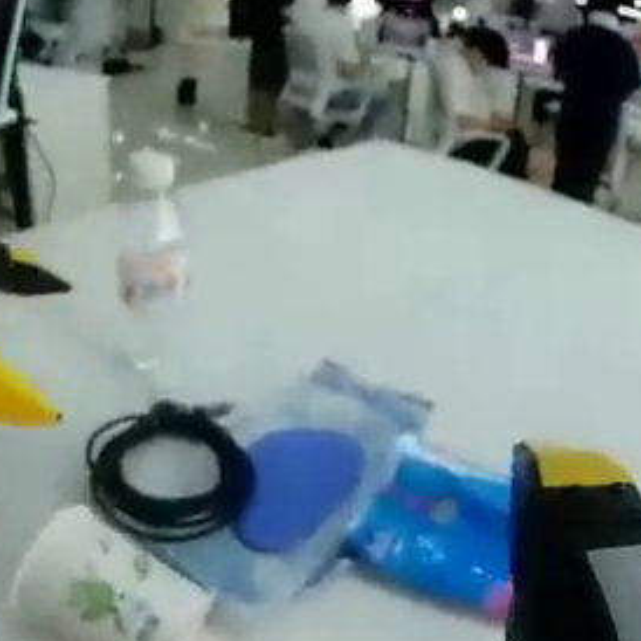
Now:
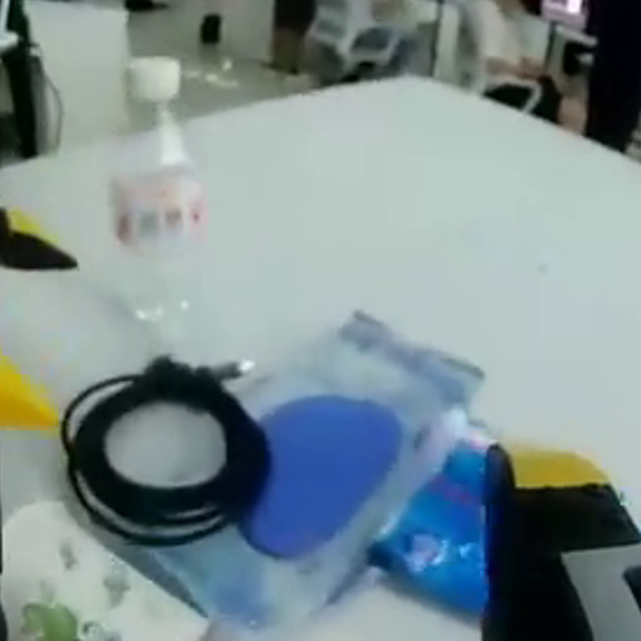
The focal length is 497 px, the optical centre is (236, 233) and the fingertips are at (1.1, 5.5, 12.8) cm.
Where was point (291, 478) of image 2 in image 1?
[273, 491]
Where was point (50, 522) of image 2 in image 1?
[86, 520]
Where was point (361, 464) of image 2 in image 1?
[330, 480]
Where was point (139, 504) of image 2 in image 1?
[149, 510]
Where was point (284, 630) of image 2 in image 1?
[273, 606]
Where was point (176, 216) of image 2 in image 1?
[172, 282]
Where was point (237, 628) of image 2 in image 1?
[235, 603]
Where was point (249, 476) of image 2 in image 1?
[239, 490]
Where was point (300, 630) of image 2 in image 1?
[286, 607]
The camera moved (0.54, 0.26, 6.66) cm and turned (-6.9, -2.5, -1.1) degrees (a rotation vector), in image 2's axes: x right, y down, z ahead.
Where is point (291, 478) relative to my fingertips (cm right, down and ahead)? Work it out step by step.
Same point in image 1: (273, 491)
Lens distortion: too large to triangulate
Depth ≈ 23.2 cm
Right of the camera ≈ 2.8 cm
Down from the camera ≈ 12.6 cm
From the fingertips = (right, down, depth) − fingertips = (2.8, 12.6, 23.2) − (1.1, 5.5, 12.8) = (1.7, 7.1, 10.4) cm
Would the fingertips close on that exact spot? no
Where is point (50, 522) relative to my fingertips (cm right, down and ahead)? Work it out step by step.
Same point in image 1: (86, 520)
Lens distortion: large, but it mostly cancels out here
With the camera's turn undone = (86, 520) rotated by (6.9, 2.5, 1.1) degrees = (113, 440)
Shift in y = 440 − 522 = -82 px
Pixels from centre = 440 − 233 = 207 px
Depth = (focal length × move down − pixels from centre × move ahead) ÷ shift = (497 × 0.26 − 207 × 6.66) ÷ (-82) = (129.22 − 1378.62) ÷ (-82) = -1249.4 ÷ (-82) = 15.2 cm
Right of the camera ≈ -6.9 cm
Down from the camera ≈ 10.7 cm
From the fingertips = (right, down, depth) − fingertips = (-6.9, 10.7, 15.2) − (1.1, 5.5, 12.8) = (-8.0, 5.2, 2.4) cm
Would the fingertips close on that exact spot? no
